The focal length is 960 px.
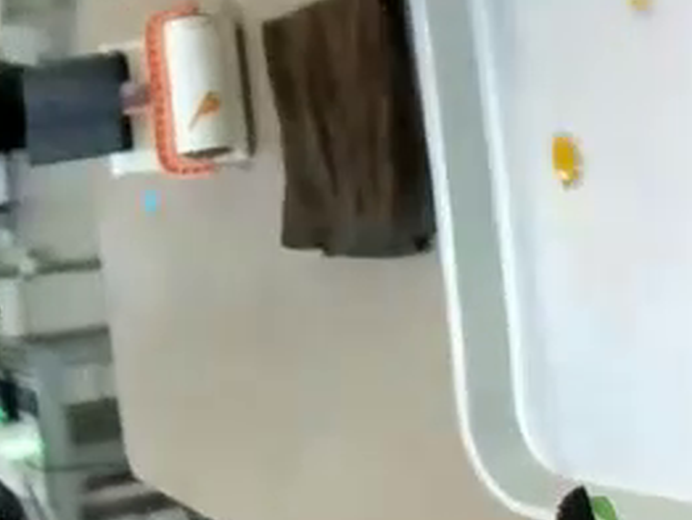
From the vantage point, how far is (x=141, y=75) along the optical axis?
74.6cm

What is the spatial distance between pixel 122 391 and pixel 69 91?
19.59 inches

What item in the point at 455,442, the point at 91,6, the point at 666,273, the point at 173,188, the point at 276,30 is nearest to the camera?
the point at 666,273

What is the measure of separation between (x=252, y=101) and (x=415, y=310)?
24.7 centimetres

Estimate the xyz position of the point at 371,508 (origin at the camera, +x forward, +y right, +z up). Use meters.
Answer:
(0.633, 0.018, -0.167)

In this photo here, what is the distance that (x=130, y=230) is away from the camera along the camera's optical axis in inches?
40.95

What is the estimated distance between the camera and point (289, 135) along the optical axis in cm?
65.1

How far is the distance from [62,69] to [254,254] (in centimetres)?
21.5

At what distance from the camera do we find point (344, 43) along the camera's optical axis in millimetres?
574

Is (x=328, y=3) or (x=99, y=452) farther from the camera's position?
(x=99, y=452)

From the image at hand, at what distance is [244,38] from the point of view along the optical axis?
72.9 cm

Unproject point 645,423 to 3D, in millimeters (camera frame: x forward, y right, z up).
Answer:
(406, 132, -72)

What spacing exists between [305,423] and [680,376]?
37.0 centimetres

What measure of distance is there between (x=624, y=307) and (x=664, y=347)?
0.091ft

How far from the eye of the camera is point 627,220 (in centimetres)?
40.6

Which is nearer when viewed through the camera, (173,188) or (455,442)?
(455,442)

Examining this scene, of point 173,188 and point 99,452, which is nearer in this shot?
point 173,188

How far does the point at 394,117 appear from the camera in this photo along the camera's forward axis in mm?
538

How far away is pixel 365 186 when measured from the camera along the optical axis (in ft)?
1.861

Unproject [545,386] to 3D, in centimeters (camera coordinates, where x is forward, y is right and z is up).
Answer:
(46.2, 9.8, -6.2)

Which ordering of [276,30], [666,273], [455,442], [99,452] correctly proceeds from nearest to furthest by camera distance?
[666,273] → [455,442] → [276,30] → [99,452]

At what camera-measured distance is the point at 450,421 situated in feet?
1.788

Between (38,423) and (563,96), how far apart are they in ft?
7.018
